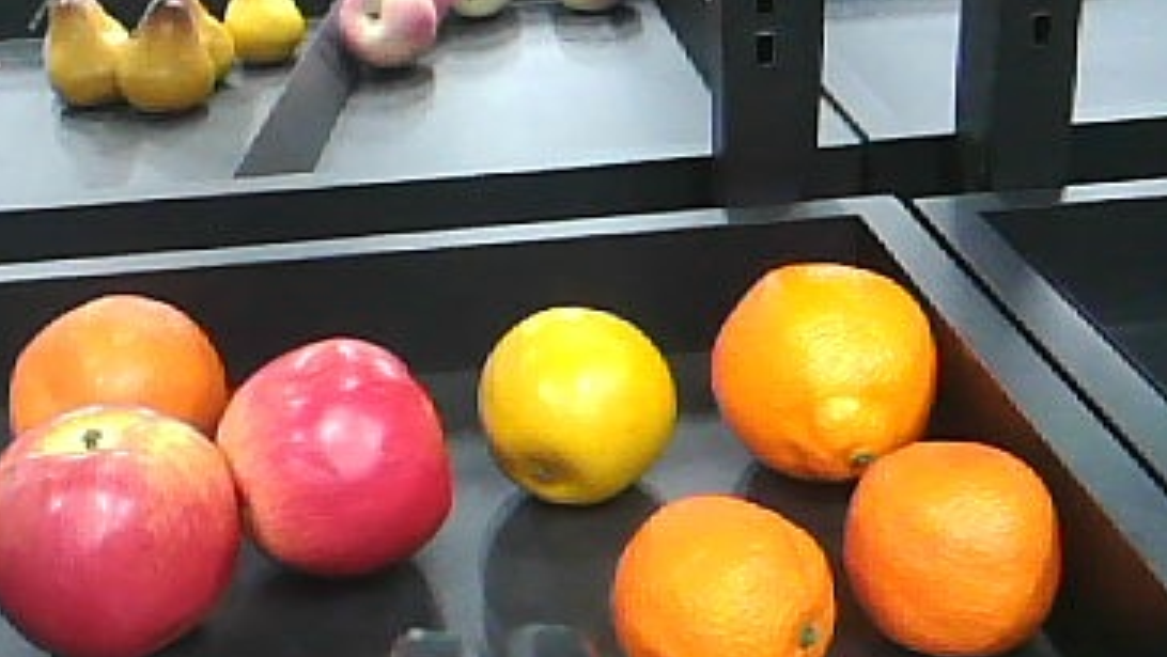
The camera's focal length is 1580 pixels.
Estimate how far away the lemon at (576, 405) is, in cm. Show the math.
Real size ≈ 8.4 cm
Edges: (479, 405), (674, 405)
Size in the image = 674 − 479 = 195 px
Depth = focal length × real size ÷ size in the image = 1580 × 8.4 ÷ 195 = 68.1 cm
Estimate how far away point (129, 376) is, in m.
0.678
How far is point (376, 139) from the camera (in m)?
1.189
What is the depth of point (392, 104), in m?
1.277
